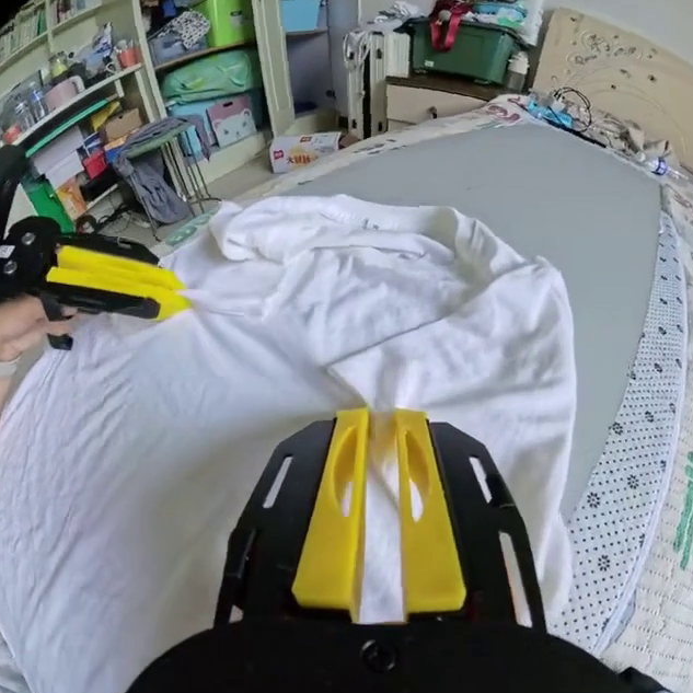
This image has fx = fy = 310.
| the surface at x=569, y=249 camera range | 338 millimeters. |
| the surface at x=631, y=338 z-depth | 246 millimeters. |
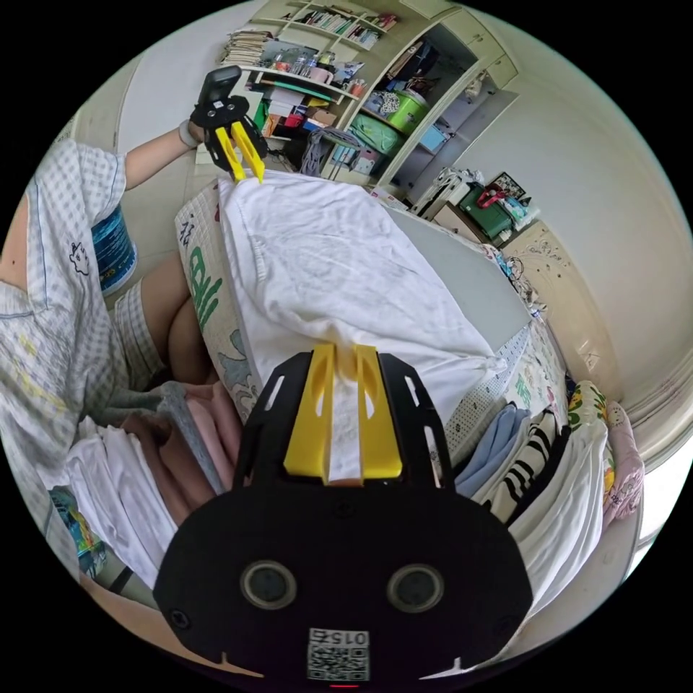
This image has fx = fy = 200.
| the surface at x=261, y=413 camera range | 77 millimeters. |
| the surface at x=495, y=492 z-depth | 176 millimeters. |
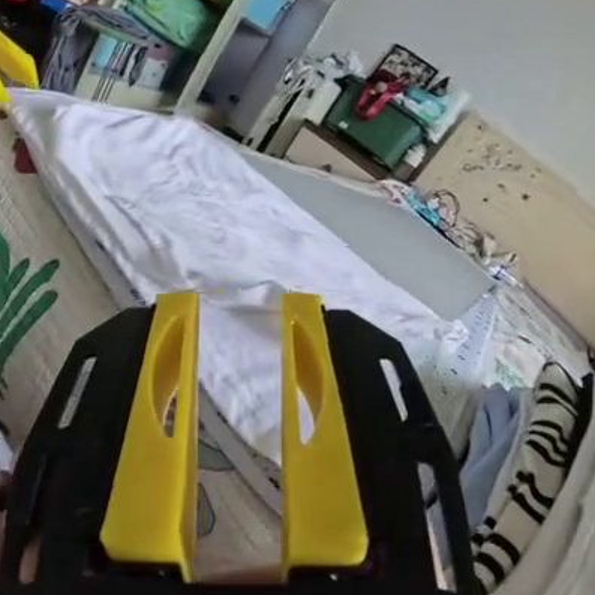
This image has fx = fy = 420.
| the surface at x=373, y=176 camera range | 2240 millimeters. |
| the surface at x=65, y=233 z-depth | 365 millimeters. |
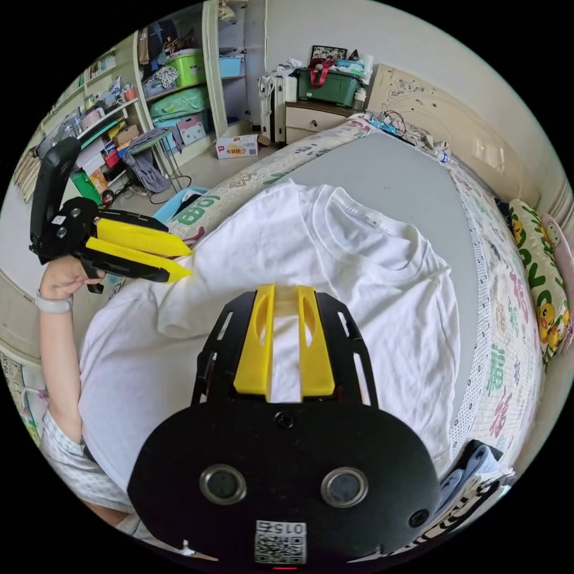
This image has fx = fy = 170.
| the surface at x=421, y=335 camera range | 186 millimeters. |
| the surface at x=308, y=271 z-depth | 225 millimeters. |
